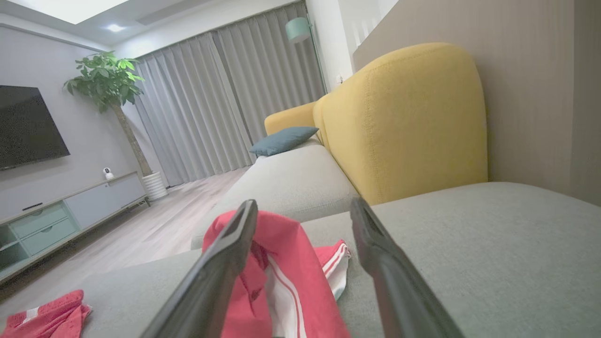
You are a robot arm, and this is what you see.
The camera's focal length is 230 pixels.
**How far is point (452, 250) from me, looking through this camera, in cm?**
28.9 centimeters

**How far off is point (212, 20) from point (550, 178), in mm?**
4128 millimeters

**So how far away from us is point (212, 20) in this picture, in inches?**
129.6 inches

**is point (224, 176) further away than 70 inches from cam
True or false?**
true

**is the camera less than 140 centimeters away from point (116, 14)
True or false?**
false

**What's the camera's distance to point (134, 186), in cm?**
281.1 centimeters

